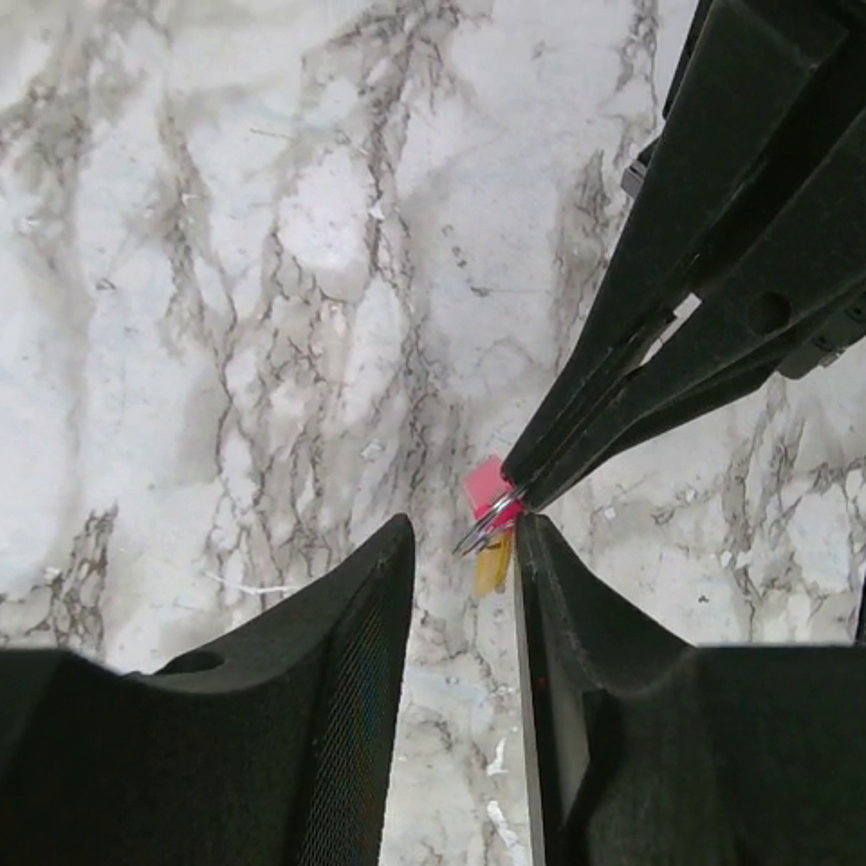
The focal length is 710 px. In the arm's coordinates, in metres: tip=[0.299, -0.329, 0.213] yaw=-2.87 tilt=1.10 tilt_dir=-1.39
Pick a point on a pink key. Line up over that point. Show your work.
Pink key: at (486, 495)
Going straight down, the gripper lands at: (405, 567)
Gap right in the picture ≈ 0.015 m
Gap up in the picture ≈ 0.017 m
Picture right, in the arm's axes = (cos(yaw), sin(yaw)) = (cos(-2.87), sin(-2.87)) = (-0.963, -0.268)
Picture up, in the arm's axes = (-sin(yaw), cos(yaw)) = (0.268, -0.963)
Move = gap right × picture right + gap up × picture up = 0.015 × (-0.963, -0.268) + 0.017 × (0.268, -0.963) = (-0.010, -0.020) m
Goal = tip + move = (0.299, -0.329) + (-0.010, -0.020) = (0.289, -0.349) m
Length of the move = √((-0.010)² + (-0.020)²) = 0.022 m
Lined up already (within 0.02 m)? 0.022 ≥ 0.02, so no
